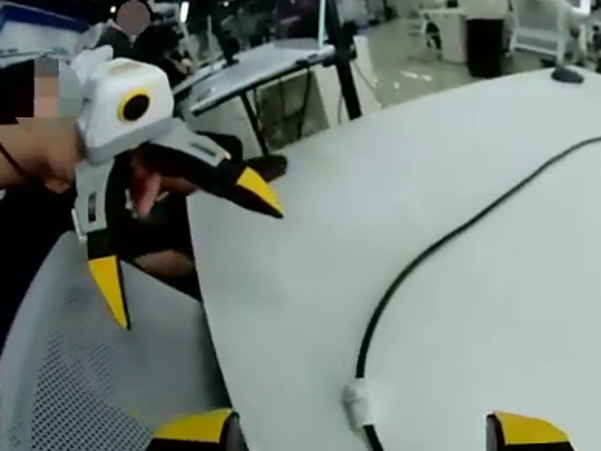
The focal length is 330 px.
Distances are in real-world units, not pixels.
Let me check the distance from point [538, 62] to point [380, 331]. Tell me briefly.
roughly 3326 mm
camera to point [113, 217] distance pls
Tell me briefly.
Close to 210 mm.
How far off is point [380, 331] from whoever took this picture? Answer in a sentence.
The depth is 241 mm.
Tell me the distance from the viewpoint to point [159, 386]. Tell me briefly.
About 225 mm.
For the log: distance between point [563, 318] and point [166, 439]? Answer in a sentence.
I'd say 270 mm.
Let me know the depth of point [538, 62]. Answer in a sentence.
The camera is 2198 mm from point [538, 62].
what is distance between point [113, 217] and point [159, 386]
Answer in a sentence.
They're about 137 mm apart.
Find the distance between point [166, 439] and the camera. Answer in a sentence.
The depth is 78 mm.
